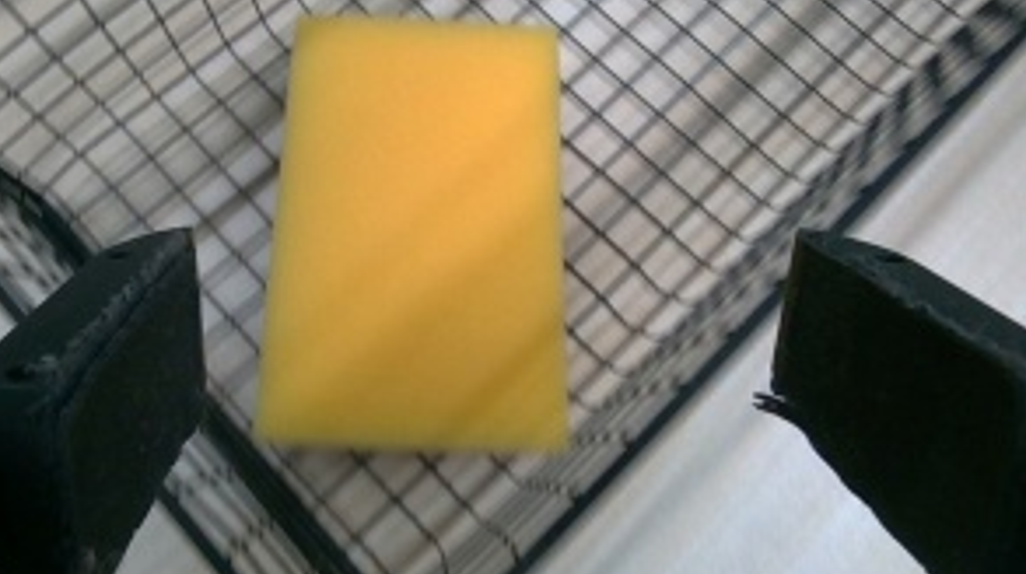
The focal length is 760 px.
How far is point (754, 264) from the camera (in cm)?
20.3
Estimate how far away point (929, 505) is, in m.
0.073
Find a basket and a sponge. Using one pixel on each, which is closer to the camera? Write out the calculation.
Basket: pixel (765, 12), depth ≈ 23.3 cm
Sponge: pixel (418, 236), depth ≈ 17.8 cm
Comparison: 17.8 < 23.3
Closer: sponge
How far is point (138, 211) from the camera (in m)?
0.212
